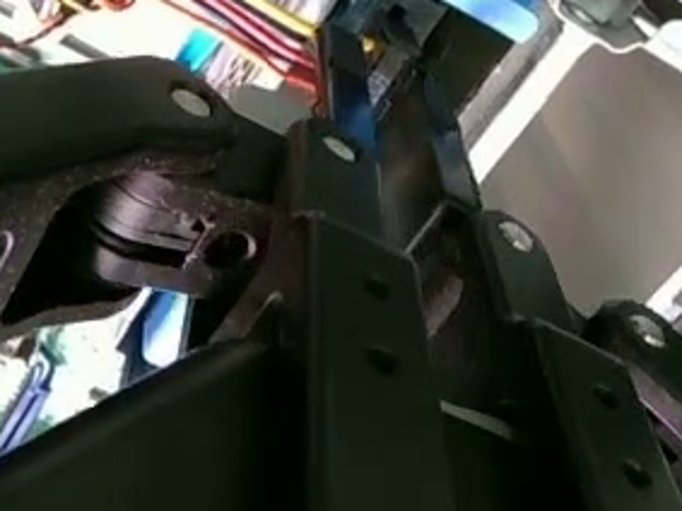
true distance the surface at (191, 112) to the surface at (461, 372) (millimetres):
44
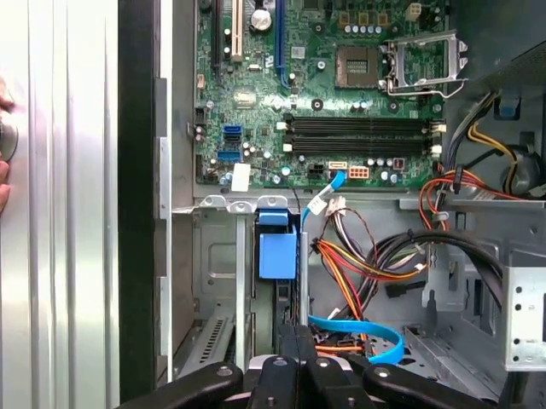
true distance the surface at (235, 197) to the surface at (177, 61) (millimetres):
132
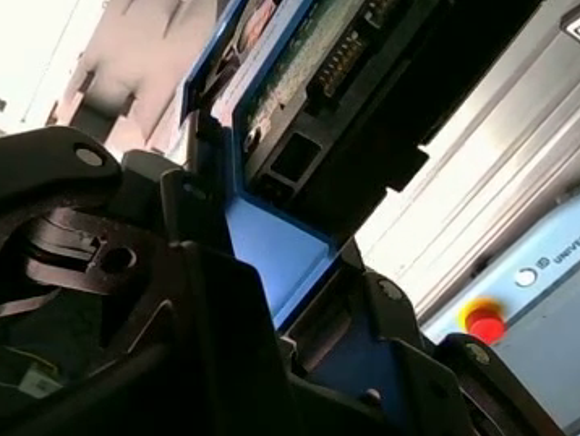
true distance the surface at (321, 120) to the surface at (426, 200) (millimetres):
419
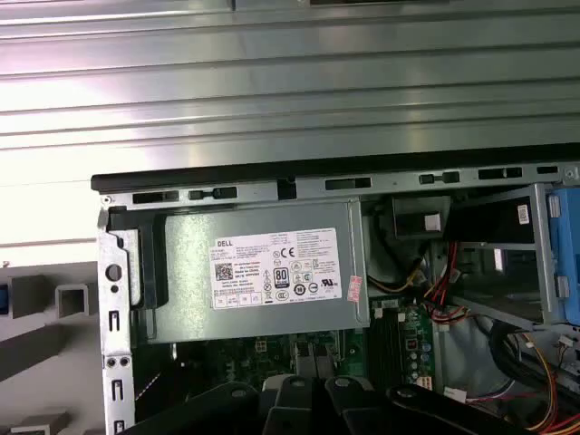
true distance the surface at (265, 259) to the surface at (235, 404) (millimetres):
122
